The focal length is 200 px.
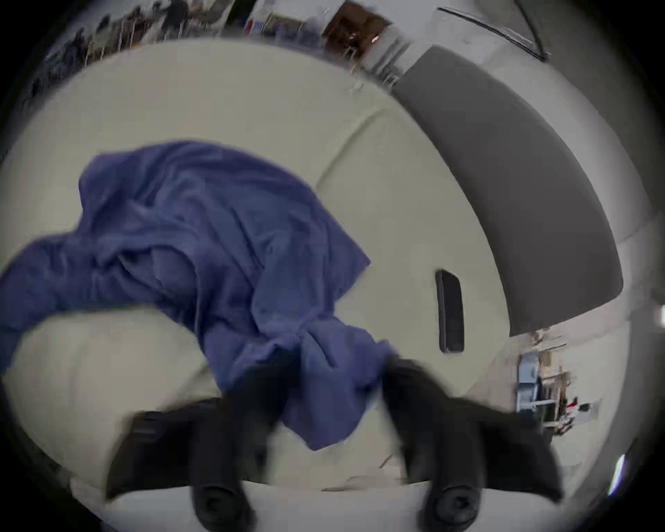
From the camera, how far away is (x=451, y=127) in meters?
0.644
